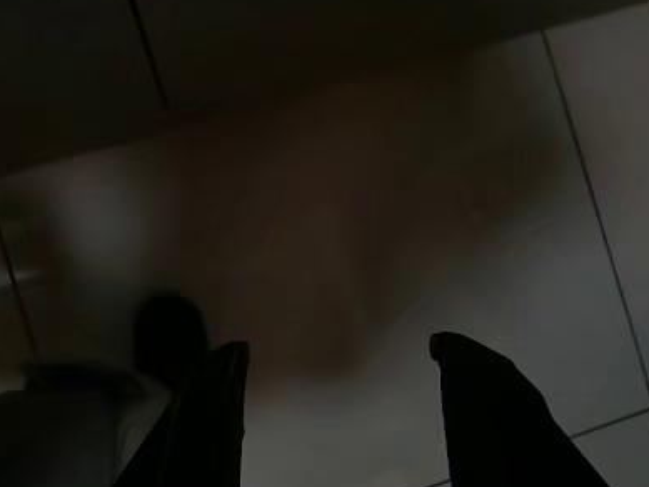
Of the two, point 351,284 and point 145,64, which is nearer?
point 145,64

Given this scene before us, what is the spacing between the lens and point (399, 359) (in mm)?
626

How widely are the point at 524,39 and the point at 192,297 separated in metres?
0.395

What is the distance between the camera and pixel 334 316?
0.616 metres

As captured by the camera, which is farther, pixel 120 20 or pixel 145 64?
pixel 145 64

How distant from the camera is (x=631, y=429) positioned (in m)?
0.661

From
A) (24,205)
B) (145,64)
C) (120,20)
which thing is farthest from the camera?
(24,205)

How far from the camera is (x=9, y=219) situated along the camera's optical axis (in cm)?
57.1

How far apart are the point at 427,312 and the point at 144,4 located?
1.348 ft

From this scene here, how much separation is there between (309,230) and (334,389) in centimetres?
14.7

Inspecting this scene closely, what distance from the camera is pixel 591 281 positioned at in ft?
2.160

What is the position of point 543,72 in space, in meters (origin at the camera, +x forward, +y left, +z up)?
(0.655, -0.206, 0.163)

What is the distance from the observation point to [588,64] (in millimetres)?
663

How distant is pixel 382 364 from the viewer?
2.043ft

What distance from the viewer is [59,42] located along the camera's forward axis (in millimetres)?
313

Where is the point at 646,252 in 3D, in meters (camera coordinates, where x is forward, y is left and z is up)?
(0.668, -0.310, -0.008)

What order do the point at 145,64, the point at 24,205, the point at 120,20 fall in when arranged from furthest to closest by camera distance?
1. the point at 24,205
2. the point at 145,64
3. the point at 120,20

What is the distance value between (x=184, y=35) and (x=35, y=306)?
32.7cm

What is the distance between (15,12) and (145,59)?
10.0 cm

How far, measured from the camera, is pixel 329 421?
0.615m

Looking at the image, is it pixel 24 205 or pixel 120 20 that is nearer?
pixel 120 20

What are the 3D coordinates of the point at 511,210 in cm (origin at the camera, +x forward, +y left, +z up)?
(64.7, -17.5, 3.2)

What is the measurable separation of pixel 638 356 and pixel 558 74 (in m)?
0.282
